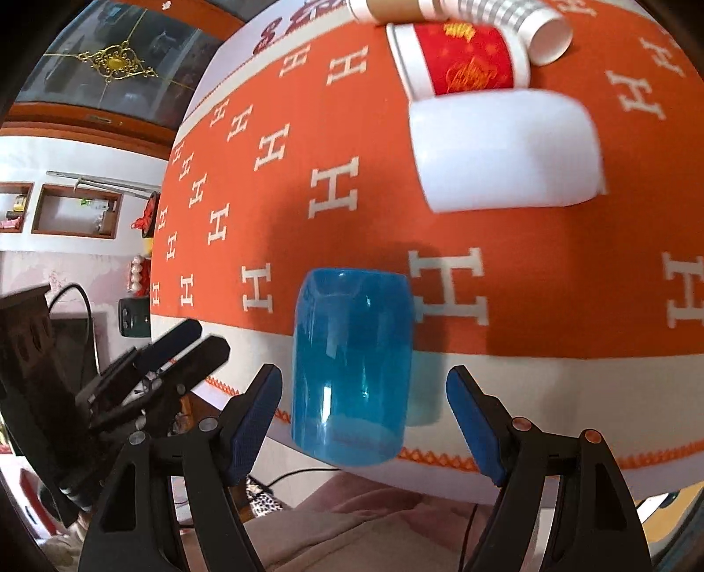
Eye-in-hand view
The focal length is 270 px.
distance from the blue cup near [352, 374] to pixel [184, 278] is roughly 34.3 cm
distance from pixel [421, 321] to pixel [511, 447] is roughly 10.6 cm
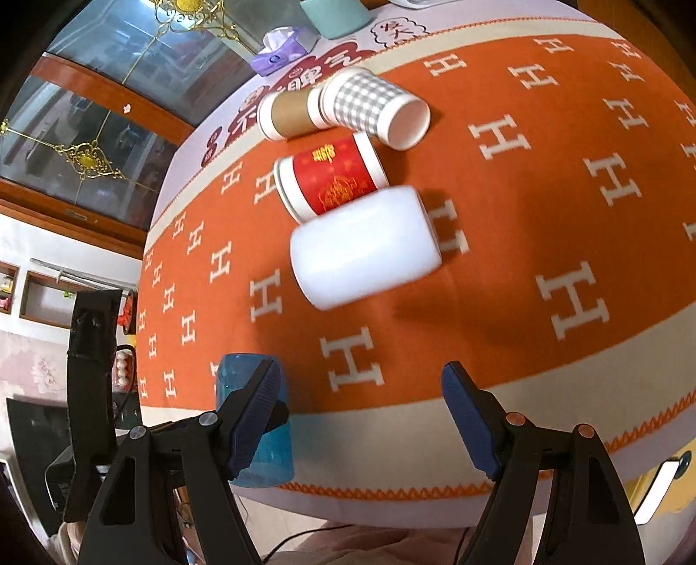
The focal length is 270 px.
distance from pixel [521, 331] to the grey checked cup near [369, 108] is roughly 20.8 cm
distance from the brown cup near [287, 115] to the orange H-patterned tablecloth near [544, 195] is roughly 27.5 cm
